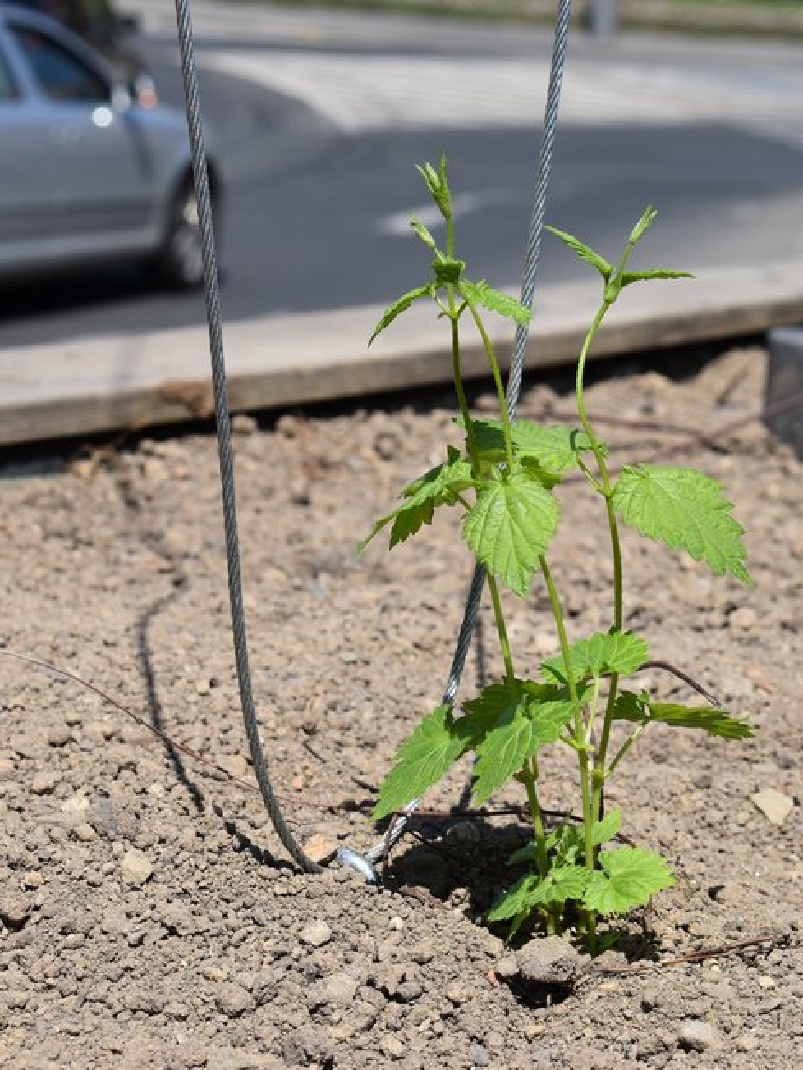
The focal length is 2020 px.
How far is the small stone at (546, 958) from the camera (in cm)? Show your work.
Opposite edges: (515, 959), (586, 959)
Actual span ≈ 11.7 cm
Span in pixels = 586 − 515 = 71 px
Distance = focal length × actual span / span in pixels = 2020 × 11.7 / 71 = 332.9 cm
